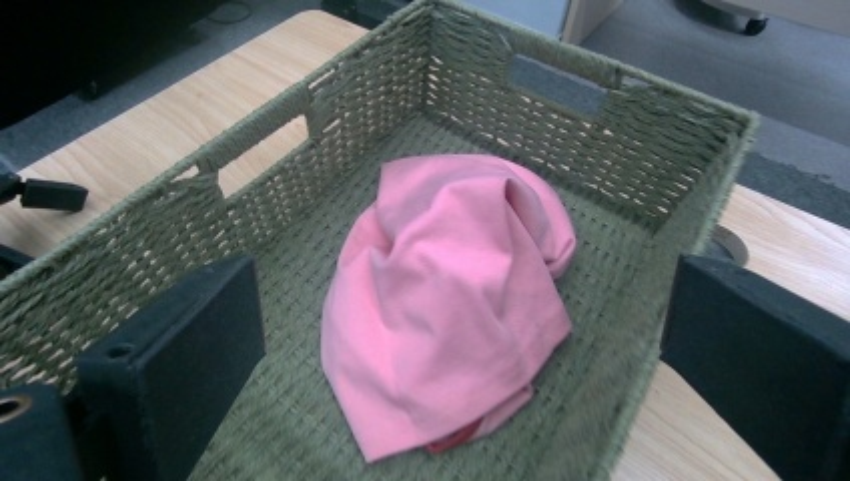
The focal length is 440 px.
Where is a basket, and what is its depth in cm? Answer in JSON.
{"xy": [636, 147], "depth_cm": 32.9}
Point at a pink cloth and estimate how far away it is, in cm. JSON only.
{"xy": [448, 325], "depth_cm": 25.6}
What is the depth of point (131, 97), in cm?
139.7
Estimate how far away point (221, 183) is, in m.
0.395
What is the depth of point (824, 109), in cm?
139.2
